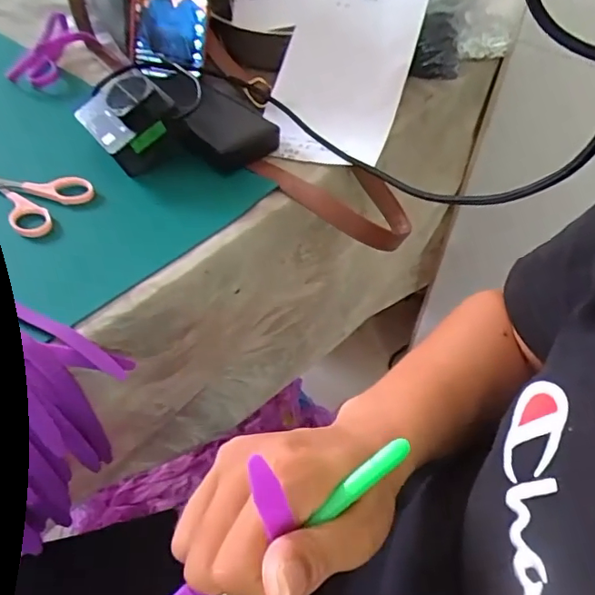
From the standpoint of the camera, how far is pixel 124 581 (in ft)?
1.40

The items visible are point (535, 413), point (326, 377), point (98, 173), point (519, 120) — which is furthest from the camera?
point (326, 377)

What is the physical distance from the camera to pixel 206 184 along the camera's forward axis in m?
0.48

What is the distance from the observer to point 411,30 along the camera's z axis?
57.3 cm

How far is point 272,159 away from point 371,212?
5.21 inches

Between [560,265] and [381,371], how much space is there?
100.7 cm

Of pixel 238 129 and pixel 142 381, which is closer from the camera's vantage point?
pixel 142 381

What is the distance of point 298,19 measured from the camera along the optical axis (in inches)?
22.98

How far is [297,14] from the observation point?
0.59m

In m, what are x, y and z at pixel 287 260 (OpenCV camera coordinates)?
(-0.010, -0.036, 0.514)

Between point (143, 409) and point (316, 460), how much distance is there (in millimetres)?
248

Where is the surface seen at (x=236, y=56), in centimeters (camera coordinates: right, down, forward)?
(-6.8, -27.1, 60.0)

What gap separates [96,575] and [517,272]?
0.40 meters

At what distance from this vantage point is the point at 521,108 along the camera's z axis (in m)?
0.71

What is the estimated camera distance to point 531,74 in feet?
2.21

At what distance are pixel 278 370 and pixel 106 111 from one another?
0.981 feet

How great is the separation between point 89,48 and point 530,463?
2.109 ft

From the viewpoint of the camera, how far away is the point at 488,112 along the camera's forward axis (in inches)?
28.30

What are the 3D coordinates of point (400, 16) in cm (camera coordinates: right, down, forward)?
(11.2, -30.7, 57.9)

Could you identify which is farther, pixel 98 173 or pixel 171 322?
pixel 98 173

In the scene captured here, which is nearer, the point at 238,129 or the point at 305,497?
the point at 305,497

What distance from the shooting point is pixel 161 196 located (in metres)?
0.47

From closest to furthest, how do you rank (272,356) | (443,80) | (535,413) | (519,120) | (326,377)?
(535,413)
(272,356)
(443,80)
(519,120)
(326,377)
